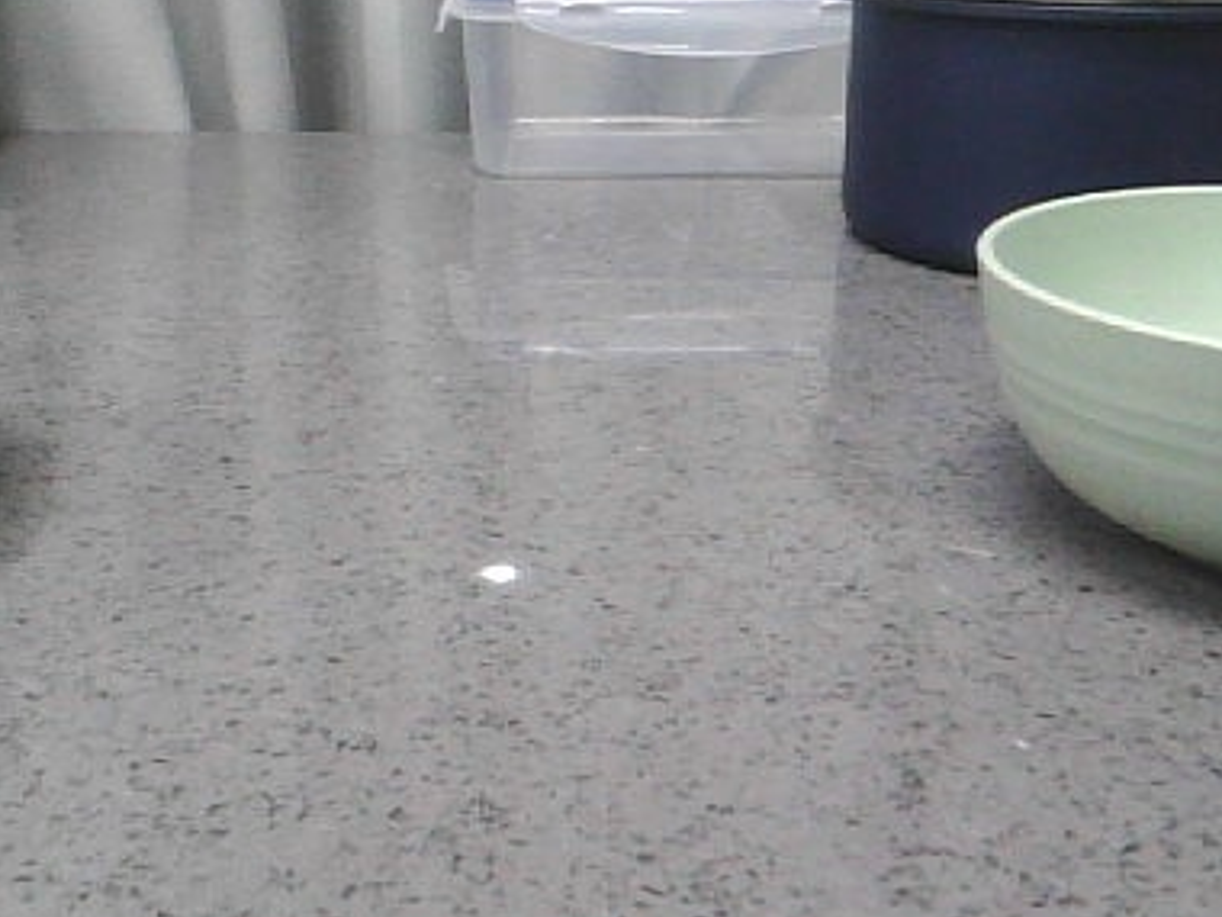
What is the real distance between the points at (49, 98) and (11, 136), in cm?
2.6
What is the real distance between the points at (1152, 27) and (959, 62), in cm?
5.7
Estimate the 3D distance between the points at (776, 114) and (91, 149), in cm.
32.8
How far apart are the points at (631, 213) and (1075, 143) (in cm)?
21.5
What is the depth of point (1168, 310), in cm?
37.4
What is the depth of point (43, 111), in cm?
74.7
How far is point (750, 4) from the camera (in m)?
0.62
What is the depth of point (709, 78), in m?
0.81
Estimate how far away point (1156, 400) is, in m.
0.27
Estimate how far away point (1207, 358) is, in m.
0.26
